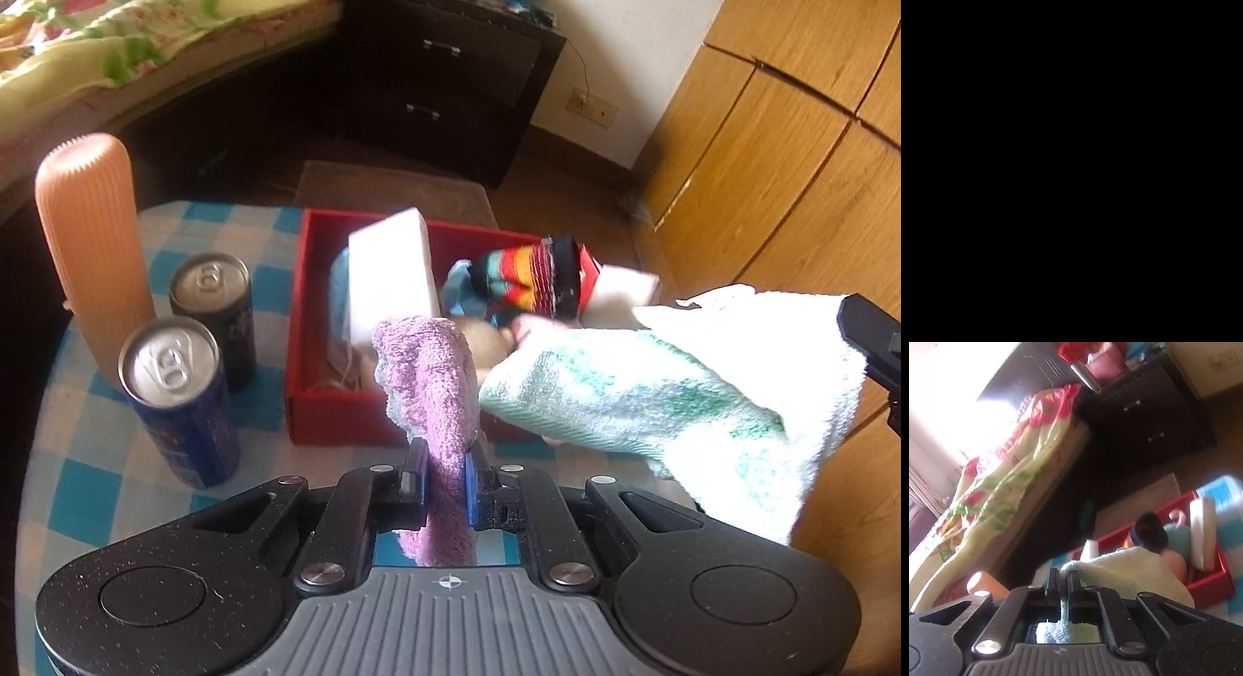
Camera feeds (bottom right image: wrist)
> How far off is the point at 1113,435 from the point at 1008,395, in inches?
approx 36 in
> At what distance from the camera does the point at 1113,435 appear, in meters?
Looks like 1.18 m.
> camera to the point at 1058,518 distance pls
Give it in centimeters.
94 cm.
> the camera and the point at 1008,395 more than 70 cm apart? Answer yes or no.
yes
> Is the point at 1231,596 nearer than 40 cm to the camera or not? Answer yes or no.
yes
